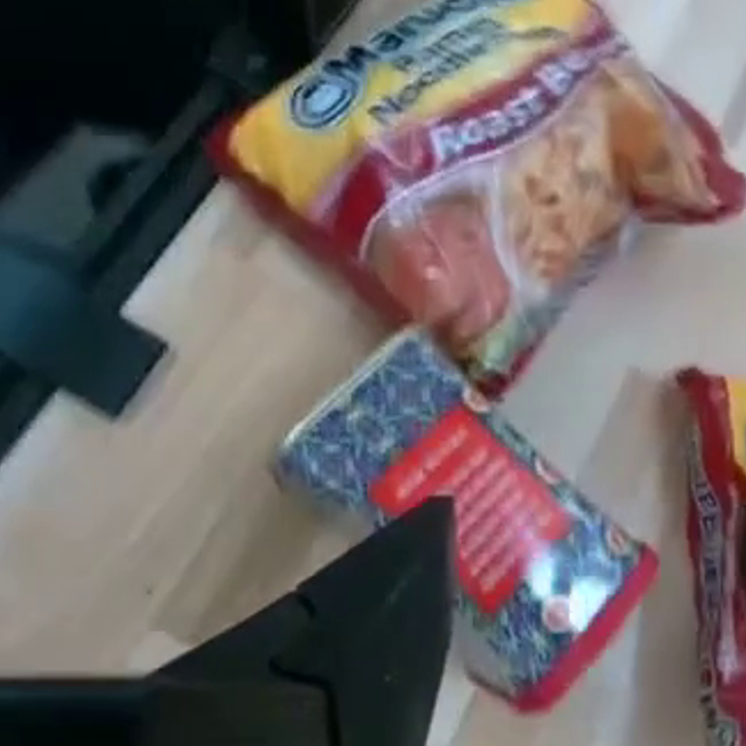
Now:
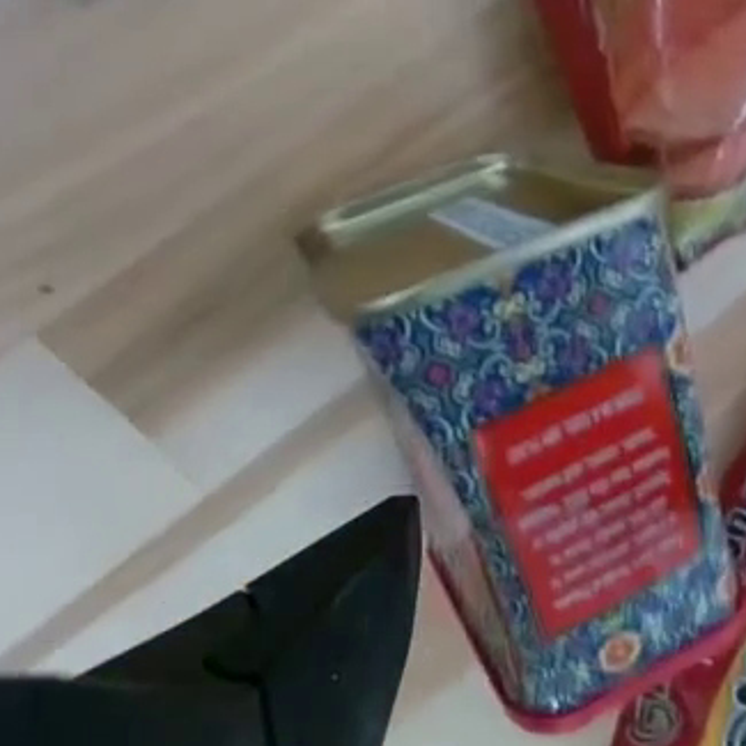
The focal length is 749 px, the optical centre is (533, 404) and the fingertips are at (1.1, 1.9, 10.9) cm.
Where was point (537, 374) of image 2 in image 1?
[391, 444]
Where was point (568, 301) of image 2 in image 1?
[388, 399]
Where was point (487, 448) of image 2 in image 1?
[382, 496]
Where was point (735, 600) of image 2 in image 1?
[635, 550]
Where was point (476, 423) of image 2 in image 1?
[367, 484]
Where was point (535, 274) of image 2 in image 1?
[363, 392]
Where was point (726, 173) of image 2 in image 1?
[493, 314]
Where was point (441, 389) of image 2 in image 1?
[337, 473]
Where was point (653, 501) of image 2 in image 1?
[512, 494]
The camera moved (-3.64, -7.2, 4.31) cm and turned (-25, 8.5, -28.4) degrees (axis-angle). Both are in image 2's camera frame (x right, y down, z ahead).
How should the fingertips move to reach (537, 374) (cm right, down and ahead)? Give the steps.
Match in image 1: (391, 444)
Lens distortion: small
With the camera's turn undone = (391, 444) rotated by (25, -8.5, 28.4) degrees = (340, -7)
Disparity in y = -7 - 374 = -381 px
Pixels from centre = -7 - 404 = -411 px
Depth = (focal length * move down - pixels from centre * move ahead) / disparity = (749 * (-7.2) - (-411) * 4.31) / (-381) = (-5392.8 - (-1771.41)) / (-381) = -3621.39 / (-381) = 9.5 cm
Right of the camera = (x - centre x) * depth / focal length = (537 - 533) * 9.5 / 749 = 0.1 cm
Down from the camera = (y - centre y) * depth / focal length = (374 - 404) * 9.5 / 749 = -0.4 cm
Offset = (right, down, depth) - fingertips = (0.1, -0.4, 9.5) - (1.1, 1.9, 10.9) = (-1.0, -2.3, -1.4) cm
Between the fingers? no
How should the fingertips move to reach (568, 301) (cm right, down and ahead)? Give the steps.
Match in image 1: (388, 399)
Lens distortion: small
With the camera's turn undone = (388, 399) rotated by (25, -8.5, 28.4) degrees = (358, -61)
Disparity in y = -61 - 301 = -362 px
Pixels from centre = -61 - 404 = -465 px
Depth = (focal length * move down - pixels from centre * move ahead) / disparity = (749 * (-7.2) - (-465) * 4.31) / (-362) = (-5392.8 - (-2004.15)) / (-362) = -3388.65 / (-362) = 9.4 cm
Right of the camera = (x - centre x) * depth / focal length = (568 - 533) * 9.4 / 749 = 0.4 cm
Down from the camera = (y - centre y) * depth / focal length = (301 - 404) * 9.4 / 749 = -1.3 cm
Offset = (right, down, depth) - fingertips = (0.4, -1.3, 9.4) - (1.1, 1.9, 10.9) = (-0.7, -3.2, -1.5) cm
Between the fingers? no
